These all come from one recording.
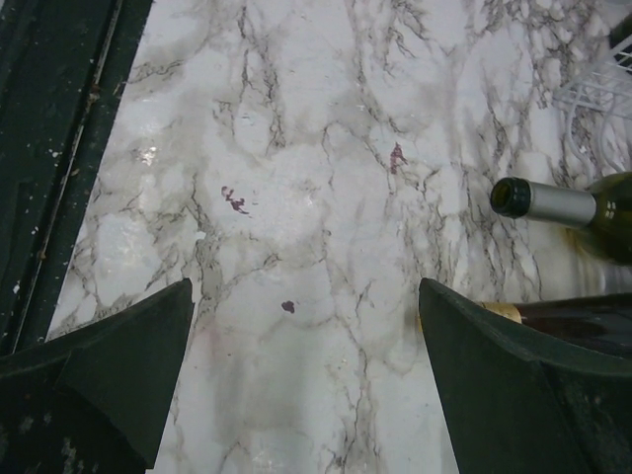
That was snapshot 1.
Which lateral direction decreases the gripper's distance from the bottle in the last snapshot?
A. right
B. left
A. right
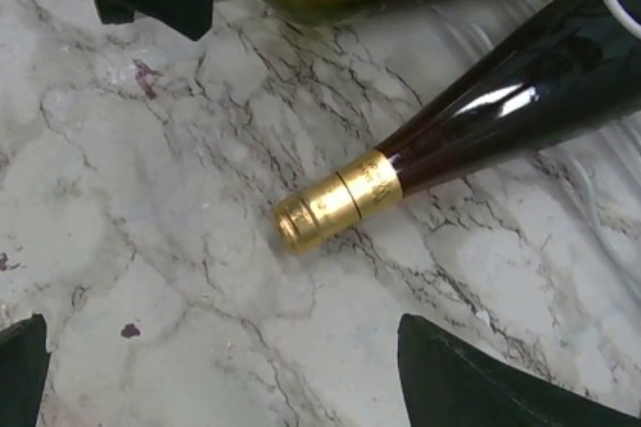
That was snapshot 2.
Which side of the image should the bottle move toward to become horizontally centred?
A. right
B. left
B. left
